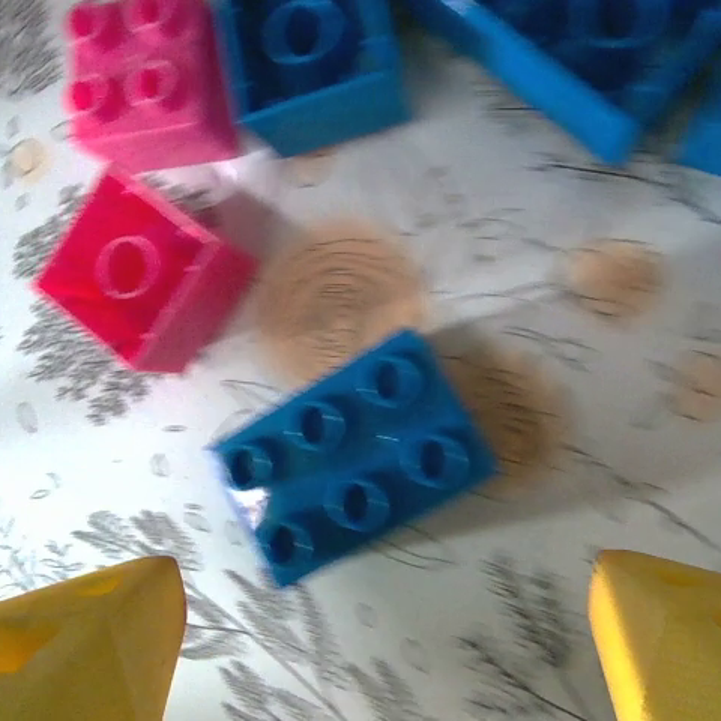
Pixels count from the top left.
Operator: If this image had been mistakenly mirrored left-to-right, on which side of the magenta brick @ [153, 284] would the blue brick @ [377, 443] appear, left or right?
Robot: Left.
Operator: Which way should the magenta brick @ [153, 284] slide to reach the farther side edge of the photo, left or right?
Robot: Right.
